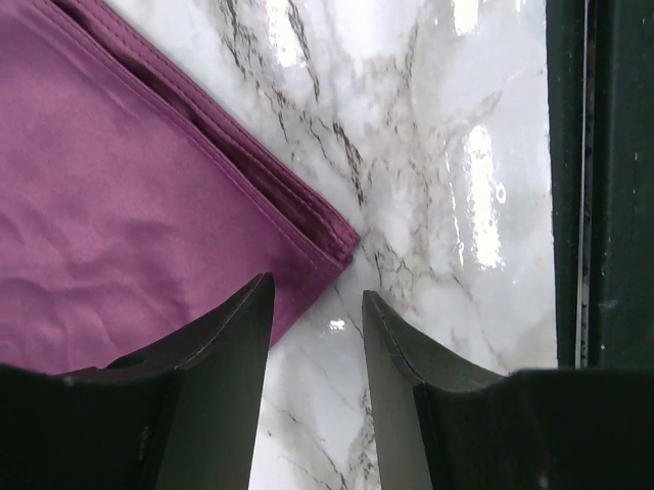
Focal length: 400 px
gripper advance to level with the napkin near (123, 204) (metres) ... 0.03
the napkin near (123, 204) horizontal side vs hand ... left
